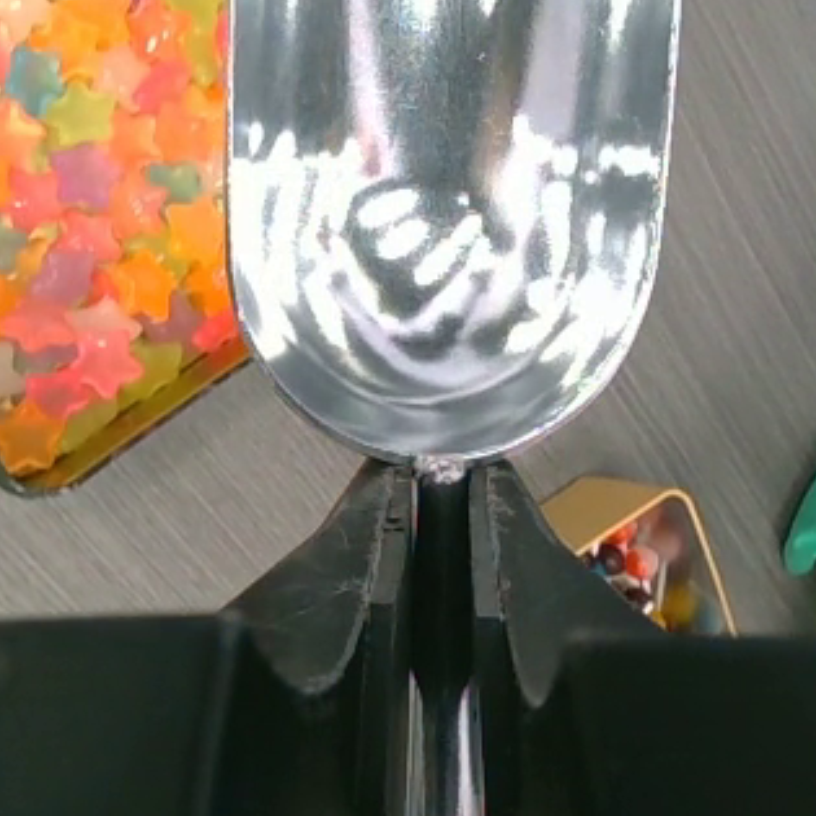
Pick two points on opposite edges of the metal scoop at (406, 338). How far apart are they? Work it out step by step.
Real size ~ 5.1 cm
Endpoints: (248, 337), (631, 341)
Size in the image = sqrt((631 - 248)**2 + (341 - 337)**2) = 383 px
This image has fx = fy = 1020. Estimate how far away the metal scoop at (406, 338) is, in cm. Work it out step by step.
Depth = focal length * real size / size in the image = 1020 * 5.1 / 383 = 13.6 cm
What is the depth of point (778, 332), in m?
0.490
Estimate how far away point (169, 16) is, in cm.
31.8
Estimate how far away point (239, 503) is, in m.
0.343
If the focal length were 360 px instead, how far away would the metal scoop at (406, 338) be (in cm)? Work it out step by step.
Depth = focal length * real size / size in the image = 360 * 5.1 / 383 = 4.8 cm
